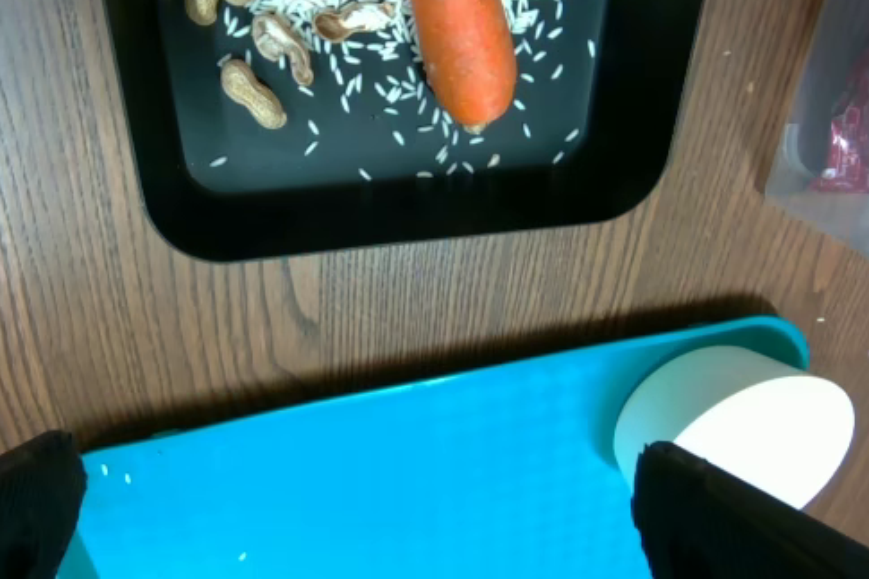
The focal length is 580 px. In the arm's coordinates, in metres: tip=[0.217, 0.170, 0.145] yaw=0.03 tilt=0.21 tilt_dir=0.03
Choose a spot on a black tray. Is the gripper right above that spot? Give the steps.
Black tray: pixel (292, 203)
Where the gripper would land: (278, 177)
Offset right in the image ≈ 0.006 m
Offset up in the image ≈ -0.009 m
Image right, in the arm's axes = (cos(yaw), sin(yaw)) = (cos(0.03), sin(0.03)) = (1.000, 0.030)
Image up, in the arm's axes = (-sin(yaw), cos(yaw)) = (-0.030, 1.000)
Move = offset right × image right + offset up × image up = 0.006 × (1.000, 0.030) + (-0.009) × (-0.030, 1.000) = (0.006, -0.009) m
New position = tip + move = (0.217, 0.170) + (0.006, -0.009) = (0.223, 0.161) m
Distance to move = √(0.006² + (-0.009)²) = 0.011 m
Lined up (within 0.02 m)? 0.011 < 0.02, so yes
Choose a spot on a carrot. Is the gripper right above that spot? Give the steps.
Carrot: pixel (459, 11)
Where the gripper would land: (278, 177)
Offset right in the image ≈ 0.059 m
Offset up in the image ≈ 0.062 m
Image right, in the arm's axes = (cos(yaw), sin(yaw)) = (cos(0.03), sin(0.03)) = (1.000, 0.030)
Image up, in the arm's axes = (-sin(yaw), cos(yaw)) = (-0.030, 1.000)
Move = offset right × image right + offset up × image up = 0.059 × (1.000, 0.030) + 0.062 × (-0.030, 1.000) = (0.057, 0.064) m
New position = tip + move = (0.217, 0.170) + (0.057, 0.064) = (0.274, 0.234) m
Distance to move = √(0.057² + 0.064²) = 0.086 m
Lined up (within 0.02 m)? 0.086 ≥ 0.02, so no
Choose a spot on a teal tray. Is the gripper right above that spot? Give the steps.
Teal tray: pixel (443, 477)
Where the gripper would land: (278, 177)
Offset right in the image ≈ 0.082 m
Offset up in the image ≈ -0.179 m
Image right, in the arm's axes = (cos(yaw), sin(yaw)) = (cos(0.03), sin(0.03)) = (1.000, 0.030)
Image up, in the arm's axes = (-sin(yaw), cos(yaw)) = (-0.030, 1.000)
Move = offset right × image right + offset up × image up = 0.082 × (1.000, 0.030) + (-0.179) × (-0.030, 1.000) = (0.087, -0.177) m
New position = tip + move = (0.217, 0.170) + (0.087, -0.177) = (0.304, -0.007) m
Distance to move = √(0.087² + (-0.177)²) = 0.197 m
Lined up (within 0.02 m)? 0.197 ≥ 0.02, so no
